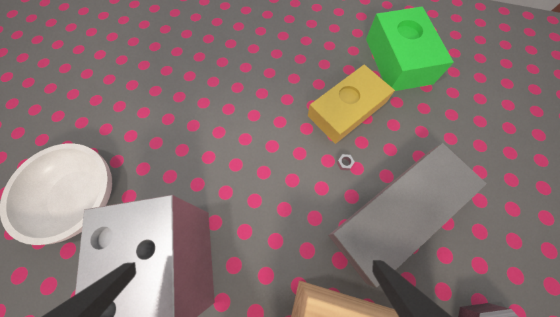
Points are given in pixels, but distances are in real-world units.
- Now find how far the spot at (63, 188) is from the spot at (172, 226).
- 156 mm
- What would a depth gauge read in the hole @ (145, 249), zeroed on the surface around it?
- 15 mm
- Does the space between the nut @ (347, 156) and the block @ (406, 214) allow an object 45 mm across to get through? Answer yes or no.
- no
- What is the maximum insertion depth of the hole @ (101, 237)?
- 5 mm
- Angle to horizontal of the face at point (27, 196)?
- 48°
